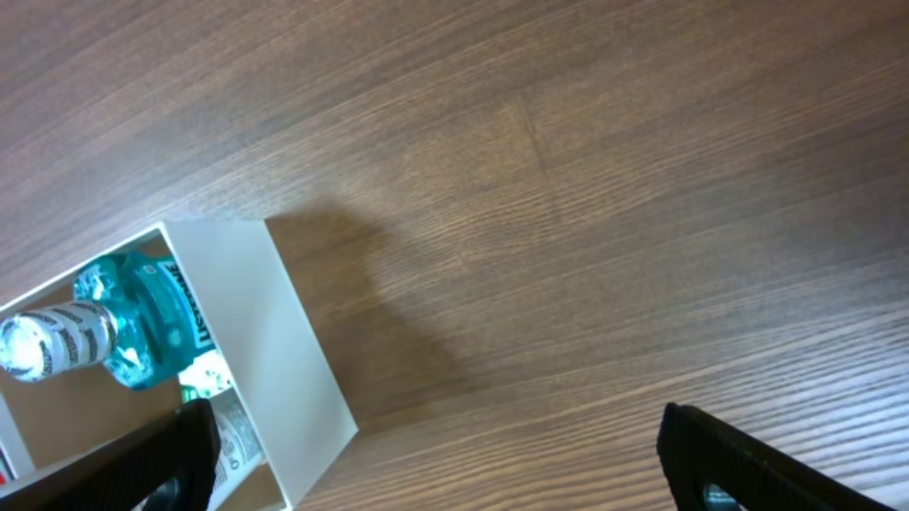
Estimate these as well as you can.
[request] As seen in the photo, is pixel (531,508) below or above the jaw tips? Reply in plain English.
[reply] Pixel (531,508) appears below the jaw tips in the photo.
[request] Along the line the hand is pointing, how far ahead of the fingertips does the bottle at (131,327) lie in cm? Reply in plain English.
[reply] 12.5 cm forward.
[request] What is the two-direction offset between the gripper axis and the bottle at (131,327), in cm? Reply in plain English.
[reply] It's 16.5 cm to the left and 6.1 cm down in the gripper's frame.
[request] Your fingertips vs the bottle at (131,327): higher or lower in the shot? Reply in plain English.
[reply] In the shot, the fingertips appear lower than the bottle at (131,327).
